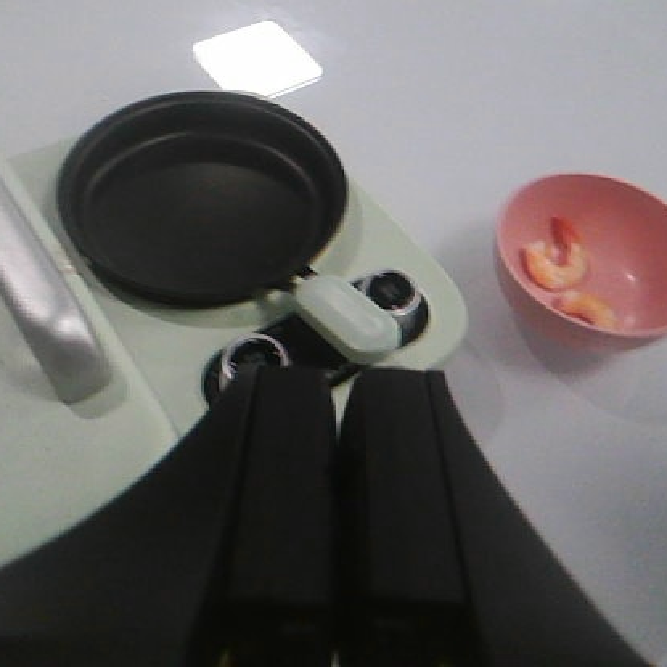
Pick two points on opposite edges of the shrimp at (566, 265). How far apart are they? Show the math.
Physical span ≈ 3.7 cm
Endpoints: (541, 241), (581, 280)
Apparent span = √((581 - 541)² + (280 - 241)²) = 56 px
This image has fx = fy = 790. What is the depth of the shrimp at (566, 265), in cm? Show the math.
Depth = focal length · physical span / apparent span = 790 · 3.7 / 56 = 52.2 cm
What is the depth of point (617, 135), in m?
0.661
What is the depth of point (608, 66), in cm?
72.6
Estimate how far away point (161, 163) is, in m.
0.499
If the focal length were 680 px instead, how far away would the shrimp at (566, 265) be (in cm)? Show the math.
Depth = focal length · physical span / apparent span = 680 · 3.7 / 56 = 44.9 cm
